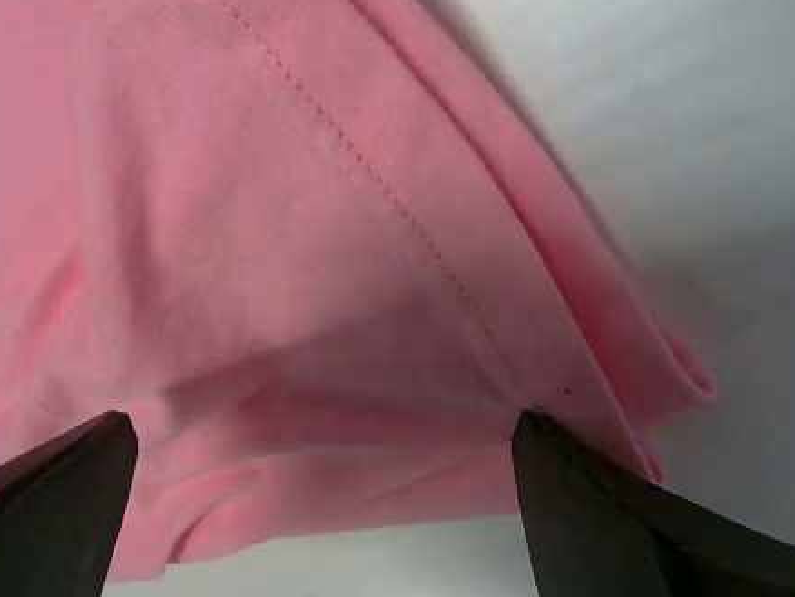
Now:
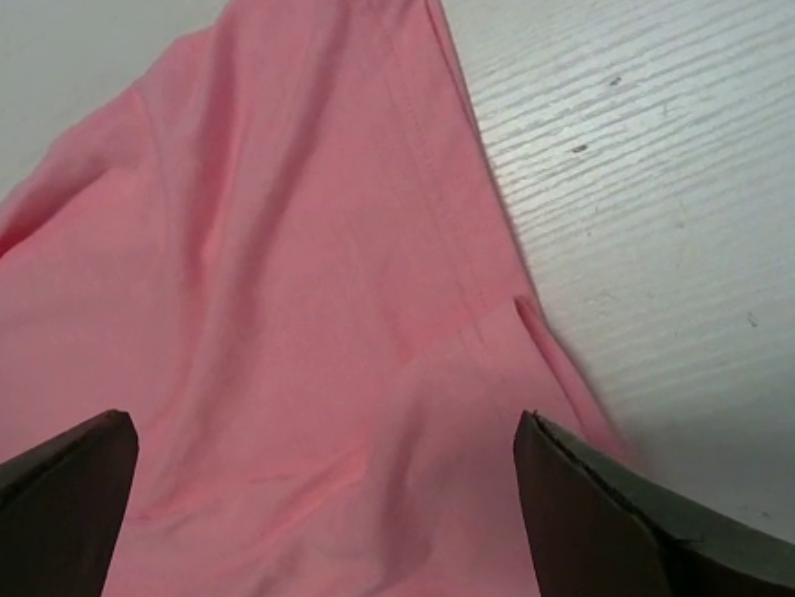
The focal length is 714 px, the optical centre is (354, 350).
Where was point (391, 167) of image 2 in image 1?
out of view
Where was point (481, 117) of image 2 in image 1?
out of view
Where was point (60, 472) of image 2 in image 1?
on the gripper
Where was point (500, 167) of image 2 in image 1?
out of view
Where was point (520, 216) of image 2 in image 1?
out of view
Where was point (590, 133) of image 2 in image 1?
out of view
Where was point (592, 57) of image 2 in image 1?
out of view
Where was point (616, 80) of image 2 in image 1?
out of view
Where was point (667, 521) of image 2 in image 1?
on the gripper
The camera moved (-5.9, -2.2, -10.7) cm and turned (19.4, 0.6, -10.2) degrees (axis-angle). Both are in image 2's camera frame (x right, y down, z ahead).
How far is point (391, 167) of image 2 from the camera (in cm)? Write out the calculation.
Match in image 1: out of view, so can't triangulate
Estimated depth ≈ 25.2 cm
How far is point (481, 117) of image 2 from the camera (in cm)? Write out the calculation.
Match in image 1: out of view, so can't triangulate
Estimated depth ≈ 23.7 cm
